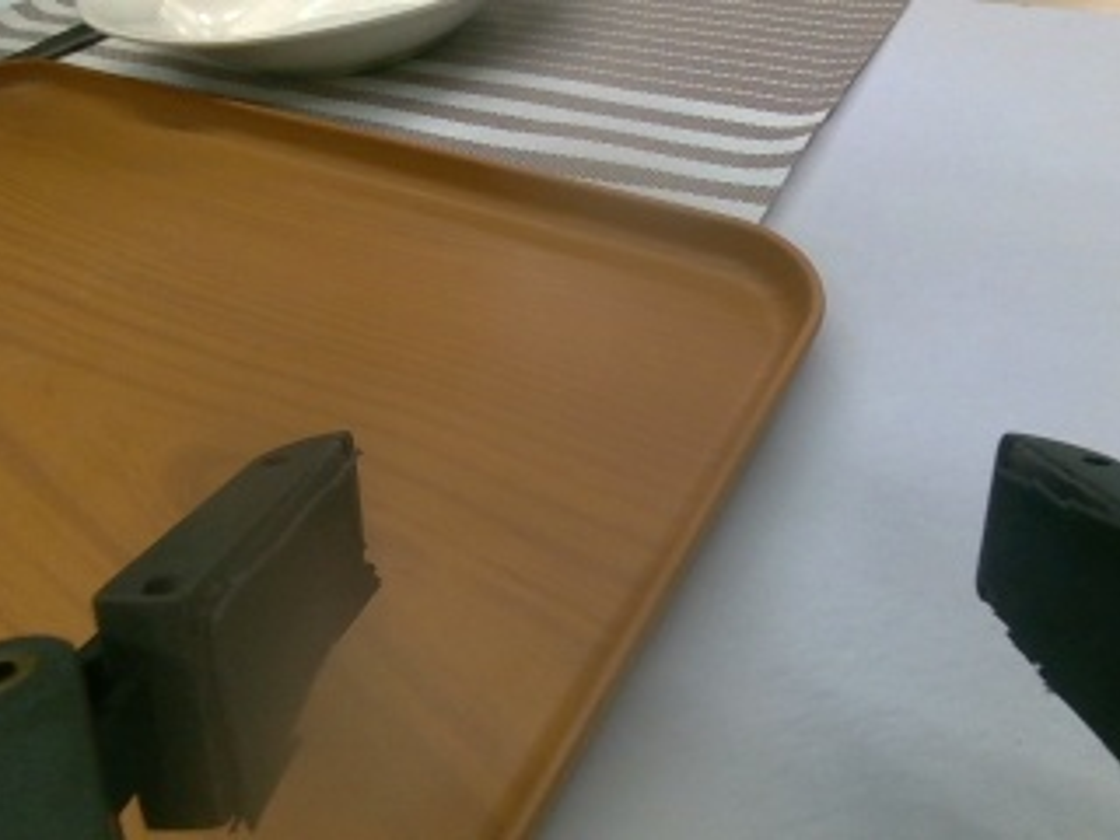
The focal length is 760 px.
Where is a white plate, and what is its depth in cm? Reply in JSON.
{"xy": [271, 36], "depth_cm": 26.9}
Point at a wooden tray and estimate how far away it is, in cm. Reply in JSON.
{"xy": [187, 278], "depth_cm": 21.8}
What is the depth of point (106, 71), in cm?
31.3
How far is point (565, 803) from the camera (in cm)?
12.2
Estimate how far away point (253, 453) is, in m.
0.170
